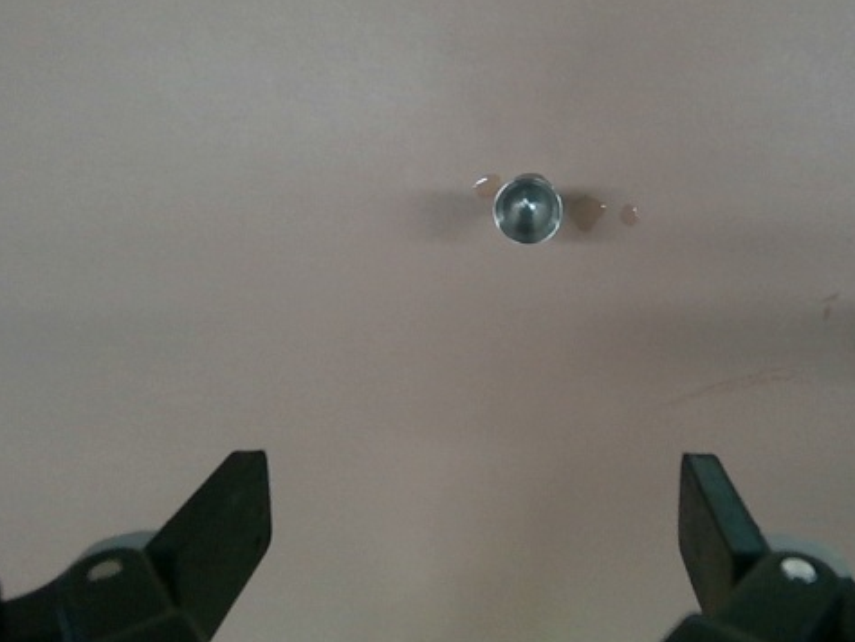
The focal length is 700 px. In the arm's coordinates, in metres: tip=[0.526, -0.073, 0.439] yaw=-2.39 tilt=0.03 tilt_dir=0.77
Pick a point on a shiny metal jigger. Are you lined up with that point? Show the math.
Shiny metal jigger: pixel (525, 206)
Where the gripper would land: (521, 257)
Gap right in the picture ≈ 0.005 m
Gap up in the picture ≈ 0.046 m
Picture right, in the arm's axes = (cos(yaw), sin(yaw)) = (cos(-2.39), sin(-2.39)) = (-0.731, -0.683)
Picture up, in the arm's axes = (-sin(yaw), cos(yaw)) = (0.683, -0.731)
Move = gap right · picture right + gap up · picture up = 0.005 · (-0.731, -0.683) + 0.046 · (0.683, -0.731) = (0.028, -0.037) m
New position = tip + move = (0.526, -0.073) + (0.028, -0.037) = (0.554, -0.110) m
Length of the move = √(0.028² + (-0.037)²) = 0.046 m
Lined up (within 0.02 m)? 0.046 ≥ 0.02, so no
